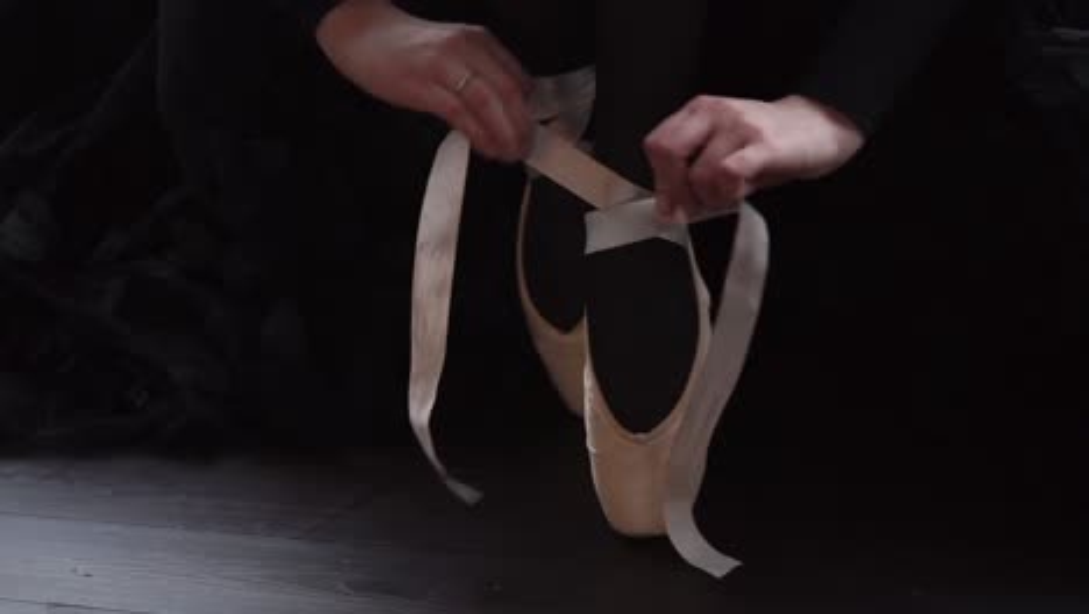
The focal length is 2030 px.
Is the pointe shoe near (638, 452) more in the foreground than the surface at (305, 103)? yes
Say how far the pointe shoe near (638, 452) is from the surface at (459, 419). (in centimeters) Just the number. 19.3
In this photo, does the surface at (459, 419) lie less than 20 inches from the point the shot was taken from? no
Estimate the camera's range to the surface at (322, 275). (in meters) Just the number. 1.362
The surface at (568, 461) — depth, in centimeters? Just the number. 126.5
